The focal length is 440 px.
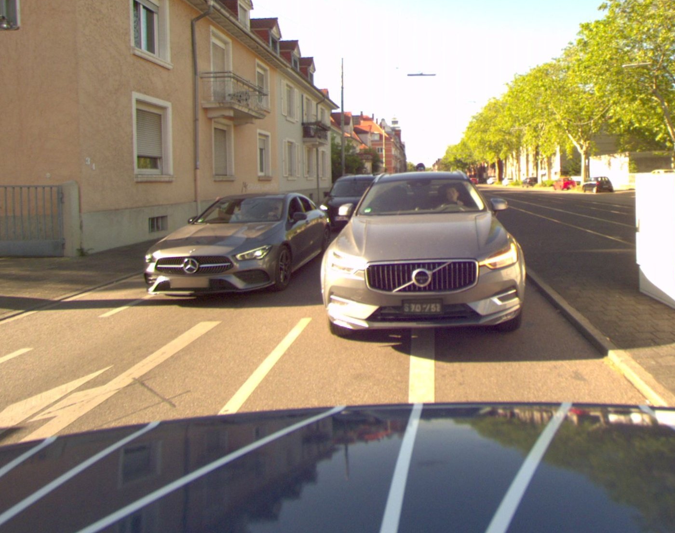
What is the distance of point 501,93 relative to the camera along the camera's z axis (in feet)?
221

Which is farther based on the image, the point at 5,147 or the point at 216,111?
the point at 216,111

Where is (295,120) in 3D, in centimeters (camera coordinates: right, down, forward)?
(-227, -831, 2488)

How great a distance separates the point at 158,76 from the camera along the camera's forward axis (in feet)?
41.2

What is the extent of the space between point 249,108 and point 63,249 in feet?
34.3

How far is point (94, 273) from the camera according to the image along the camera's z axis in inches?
376

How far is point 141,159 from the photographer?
12555mm

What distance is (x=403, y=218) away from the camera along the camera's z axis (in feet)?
20.3

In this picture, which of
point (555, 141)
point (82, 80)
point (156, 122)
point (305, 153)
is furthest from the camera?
point (555, 141)

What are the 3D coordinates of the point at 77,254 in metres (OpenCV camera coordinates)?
(-5.25, -0.37, 10.45)

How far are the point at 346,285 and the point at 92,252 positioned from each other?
28.5 ft

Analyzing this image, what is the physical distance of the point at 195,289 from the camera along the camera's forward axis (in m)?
5.96

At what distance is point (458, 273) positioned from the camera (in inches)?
142

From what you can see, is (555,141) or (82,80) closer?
(82,80)

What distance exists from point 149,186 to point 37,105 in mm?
3112

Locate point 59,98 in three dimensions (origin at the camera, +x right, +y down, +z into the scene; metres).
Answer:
(-5.70, -3.59, 9.95)

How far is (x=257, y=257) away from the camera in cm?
624

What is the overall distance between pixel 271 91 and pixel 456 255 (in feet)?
63.6

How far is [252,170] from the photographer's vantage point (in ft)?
63.4

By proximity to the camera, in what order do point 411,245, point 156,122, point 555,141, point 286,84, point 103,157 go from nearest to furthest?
1. point 411,245
2. point 103,157
3. point 156,122
4. point 286,84
5. point 555,141

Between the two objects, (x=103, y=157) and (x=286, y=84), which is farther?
(x=286, y=84)

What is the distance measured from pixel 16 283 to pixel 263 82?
1481 cm

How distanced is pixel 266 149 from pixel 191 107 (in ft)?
23.2
